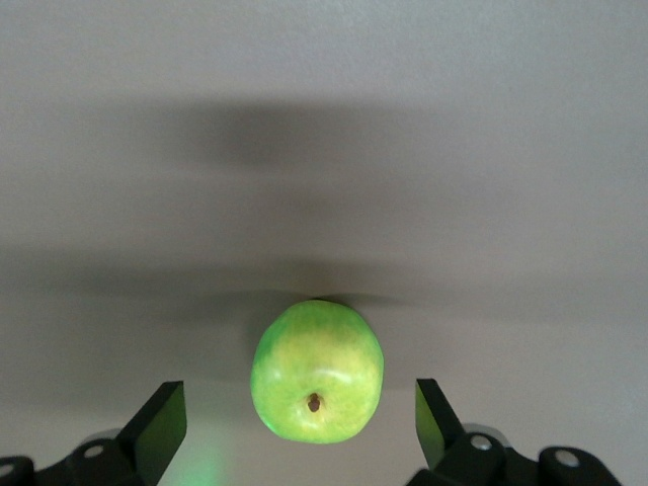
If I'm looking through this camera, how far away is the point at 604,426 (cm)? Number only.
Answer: 30.2
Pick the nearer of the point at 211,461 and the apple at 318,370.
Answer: apple at 318,370
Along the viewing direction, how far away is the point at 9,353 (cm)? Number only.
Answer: 29.5
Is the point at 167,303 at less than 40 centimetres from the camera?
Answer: Yes.
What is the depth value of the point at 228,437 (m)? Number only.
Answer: 0.328
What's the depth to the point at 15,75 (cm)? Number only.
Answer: 20.6
